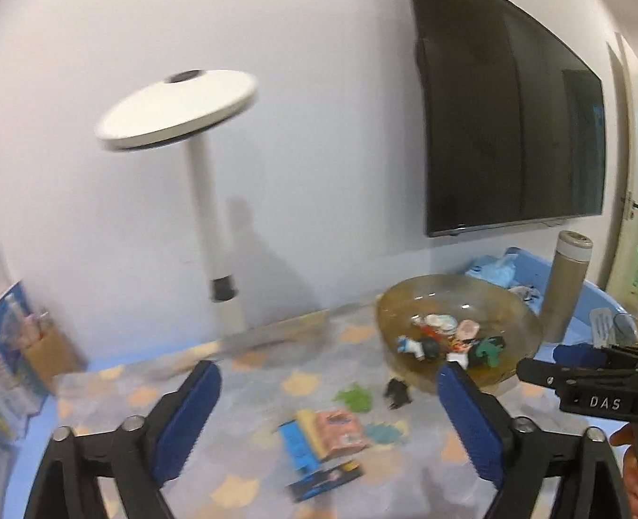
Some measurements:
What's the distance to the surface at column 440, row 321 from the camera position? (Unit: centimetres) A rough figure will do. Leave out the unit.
46
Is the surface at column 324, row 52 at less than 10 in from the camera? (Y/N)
N.
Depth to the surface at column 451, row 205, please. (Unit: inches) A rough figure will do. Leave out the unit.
18
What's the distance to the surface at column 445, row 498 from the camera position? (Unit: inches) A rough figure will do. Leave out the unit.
8
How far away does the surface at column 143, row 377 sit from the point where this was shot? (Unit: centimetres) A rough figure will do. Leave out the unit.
38
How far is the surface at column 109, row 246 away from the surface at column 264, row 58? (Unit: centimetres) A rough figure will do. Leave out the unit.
39
